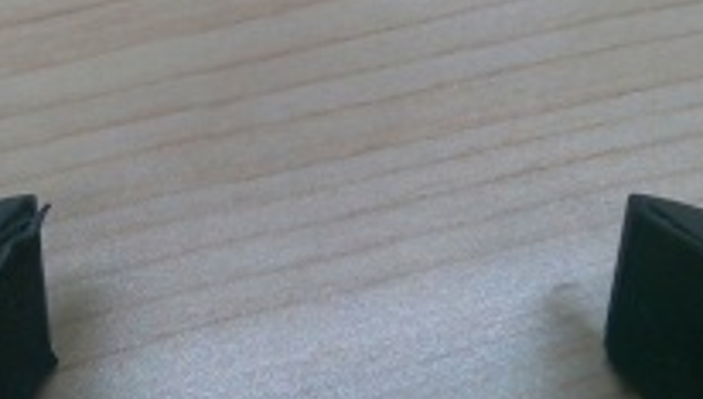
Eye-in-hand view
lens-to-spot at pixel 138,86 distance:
0.122 metres.
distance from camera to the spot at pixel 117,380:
0.101 metres.
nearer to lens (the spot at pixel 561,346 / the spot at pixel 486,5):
The spot at pixel 561,346.
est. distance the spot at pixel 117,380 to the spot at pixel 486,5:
0.091 metres.
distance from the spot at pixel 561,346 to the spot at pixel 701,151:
0.043 metres.
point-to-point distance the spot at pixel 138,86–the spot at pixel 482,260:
0.063 metres.
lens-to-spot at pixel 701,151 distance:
0.128 metres.
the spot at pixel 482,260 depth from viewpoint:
0.116 metres.
